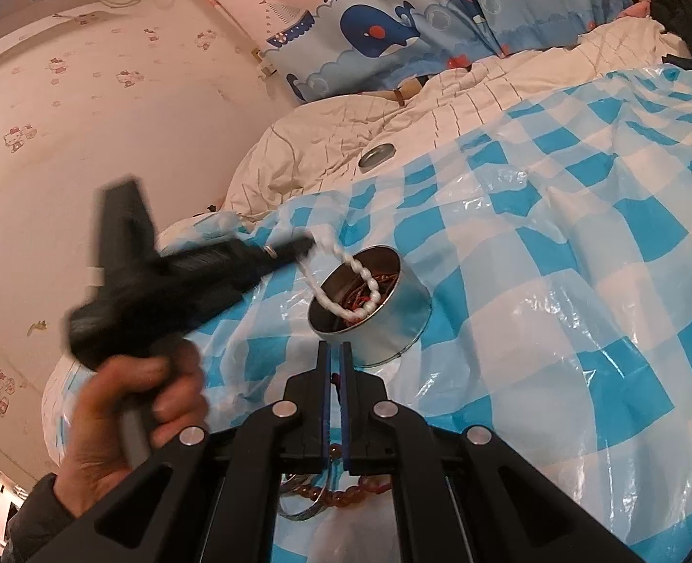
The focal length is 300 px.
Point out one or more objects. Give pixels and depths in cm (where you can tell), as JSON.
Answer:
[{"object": "cream quilt", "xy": [333, 139], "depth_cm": 86.1}, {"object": "metal bangle", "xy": [306, 513]}]

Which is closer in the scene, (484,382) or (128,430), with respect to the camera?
(128,430)

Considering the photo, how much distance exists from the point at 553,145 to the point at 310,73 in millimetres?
938

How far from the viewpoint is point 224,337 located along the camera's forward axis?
0.40m

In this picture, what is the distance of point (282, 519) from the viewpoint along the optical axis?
0.514ft

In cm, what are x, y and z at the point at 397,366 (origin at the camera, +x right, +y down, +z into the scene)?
(4.0, 6.6, 22.3)

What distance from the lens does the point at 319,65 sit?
2.857 ft

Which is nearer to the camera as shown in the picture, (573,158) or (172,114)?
(573,158)

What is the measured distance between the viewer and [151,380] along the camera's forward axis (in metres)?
0.12

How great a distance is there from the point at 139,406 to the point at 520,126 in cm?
52.0

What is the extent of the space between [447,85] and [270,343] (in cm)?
84.6

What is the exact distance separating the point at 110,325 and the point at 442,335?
217mm

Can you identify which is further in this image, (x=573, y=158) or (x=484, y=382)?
(x=573, y=158)

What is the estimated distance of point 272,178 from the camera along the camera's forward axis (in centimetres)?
80.3

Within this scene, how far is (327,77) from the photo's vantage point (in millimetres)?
905

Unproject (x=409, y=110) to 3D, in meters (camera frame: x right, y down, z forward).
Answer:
(0.182, -0.478, 0.719)

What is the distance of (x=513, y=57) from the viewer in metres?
0.59

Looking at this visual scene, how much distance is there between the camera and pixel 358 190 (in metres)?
0.55
